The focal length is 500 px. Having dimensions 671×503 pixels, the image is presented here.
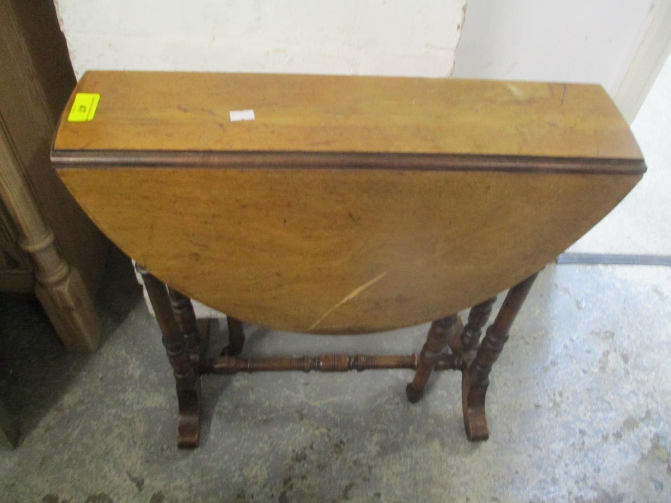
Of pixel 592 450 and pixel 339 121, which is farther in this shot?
pixel 592 450

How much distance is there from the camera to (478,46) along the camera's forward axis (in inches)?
52.9

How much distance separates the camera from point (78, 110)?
2.59 feet

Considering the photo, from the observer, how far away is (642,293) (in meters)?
1.73

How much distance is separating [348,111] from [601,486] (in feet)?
3.77

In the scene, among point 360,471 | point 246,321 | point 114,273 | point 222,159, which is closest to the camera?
point 222,159

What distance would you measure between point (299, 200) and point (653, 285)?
155 centimetres

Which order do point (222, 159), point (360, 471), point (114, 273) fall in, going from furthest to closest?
1. point (114, 273)
2. point (360, 471)
3. point (222, 159)

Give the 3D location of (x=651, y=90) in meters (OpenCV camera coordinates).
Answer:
(1.67, -0.85, 2.61)

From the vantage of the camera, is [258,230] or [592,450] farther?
[592,450]

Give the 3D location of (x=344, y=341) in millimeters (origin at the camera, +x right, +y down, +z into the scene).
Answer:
(27, 283, 1562)

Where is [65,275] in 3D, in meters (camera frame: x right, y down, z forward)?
(-0.71, 0.06, 1.30)

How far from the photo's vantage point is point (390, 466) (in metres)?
1.28

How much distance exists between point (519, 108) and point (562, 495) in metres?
0.98

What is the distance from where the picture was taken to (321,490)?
123 centimetres

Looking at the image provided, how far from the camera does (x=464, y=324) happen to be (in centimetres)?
160

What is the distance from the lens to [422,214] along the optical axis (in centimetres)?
80

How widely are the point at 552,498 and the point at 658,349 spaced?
0.66 meters

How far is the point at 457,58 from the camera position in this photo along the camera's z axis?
4.50 feet

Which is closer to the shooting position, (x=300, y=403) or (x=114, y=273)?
(x=300, y=403)

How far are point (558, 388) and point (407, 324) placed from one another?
2.53 ft

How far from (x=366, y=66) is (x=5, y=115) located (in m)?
0.79

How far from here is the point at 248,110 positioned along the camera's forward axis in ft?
2.69
